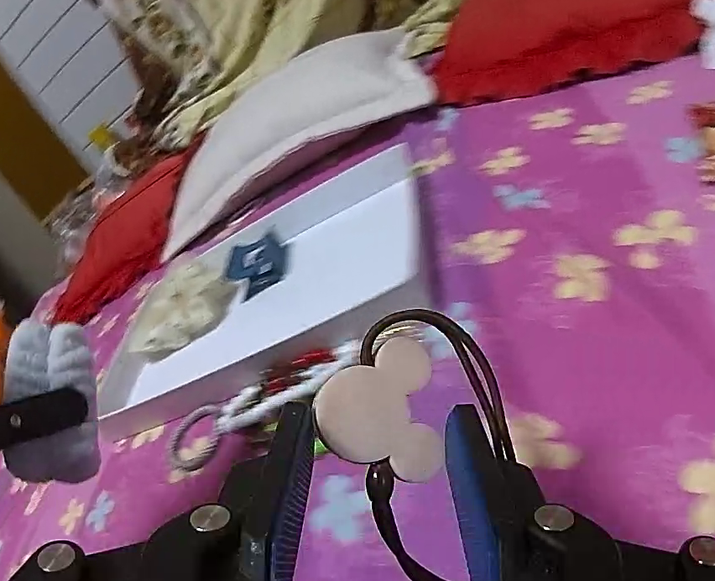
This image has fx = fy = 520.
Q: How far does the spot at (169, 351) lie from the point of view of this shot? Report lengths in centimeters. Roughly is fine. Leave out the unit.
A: 49
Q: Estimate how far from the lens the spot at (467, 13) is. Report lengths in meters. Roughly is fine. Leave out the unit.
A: 0.56
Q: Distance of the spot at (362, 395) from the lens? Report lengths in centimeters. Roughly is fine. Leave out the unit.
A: 12
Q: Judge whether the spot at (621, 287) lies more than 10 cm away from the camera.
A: Yes
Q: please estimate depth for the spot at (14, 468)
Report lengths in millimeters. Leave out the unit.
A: 192
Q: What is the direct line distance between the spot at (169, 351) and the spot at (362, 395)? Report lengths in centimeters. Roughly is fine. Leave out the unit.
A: 42
